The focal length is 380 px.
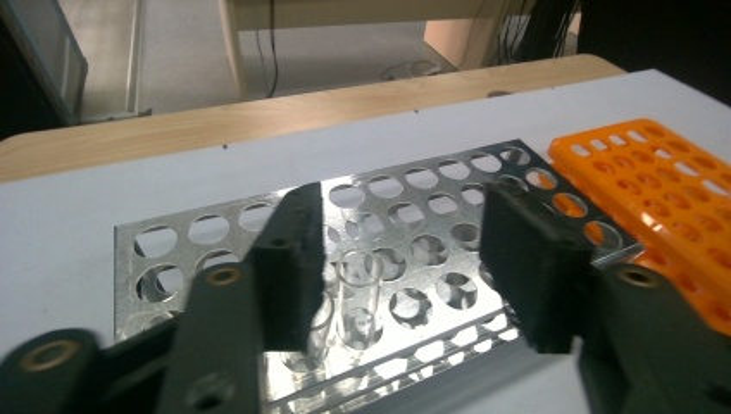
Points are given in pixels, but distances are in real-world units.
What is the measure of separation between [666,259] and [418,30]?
2434 mm

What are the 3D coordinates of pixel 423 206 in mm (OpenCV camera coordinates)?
(31, -1, 198)

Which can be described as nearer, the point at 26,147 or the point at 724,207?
the point at 724,207

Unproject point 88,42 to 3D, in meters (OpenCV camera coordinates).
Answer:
(-1.461, -0.871, 1.960)

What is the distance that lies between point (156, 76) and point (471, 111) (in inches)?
71.87

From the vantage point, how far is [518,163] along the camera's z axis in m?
0.235

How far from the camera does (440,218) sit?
7.63 inches

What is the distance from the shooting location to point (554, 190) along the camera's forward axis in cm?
21.7

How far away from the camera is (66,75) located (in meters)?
1.453

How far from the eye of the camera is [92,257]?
9.71 inches

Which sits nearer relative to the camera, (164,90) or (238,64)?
(238,64)

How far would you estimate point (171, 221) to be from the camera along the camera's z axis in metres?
0.178

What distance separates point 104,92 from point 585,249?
79.76 inches

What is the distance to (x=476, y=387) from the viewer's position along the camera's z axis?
208 mm

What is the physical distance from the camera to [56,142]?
0.355 metres

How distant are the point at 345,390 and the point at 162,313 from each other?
3.23 inches

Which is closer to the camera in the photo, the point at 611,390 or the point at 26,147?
the point at 611,390

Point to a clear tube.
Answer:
[361, 299]
